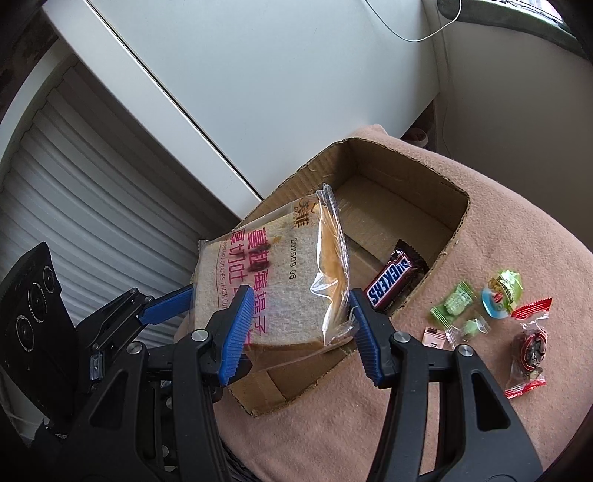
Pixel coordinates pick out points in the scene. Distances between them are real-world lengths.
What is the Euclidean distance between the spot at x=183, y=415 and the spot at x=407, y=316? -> I get 0.196m.
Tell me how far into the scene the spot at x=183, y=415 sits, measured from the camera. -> I'd estimate 0.039m.
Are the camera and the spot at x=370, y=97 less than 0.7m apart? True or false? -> True.
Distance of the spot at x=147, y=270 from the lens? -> 0.379m from the camera.
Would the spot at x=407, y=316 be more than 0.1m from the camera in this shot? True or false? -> True.
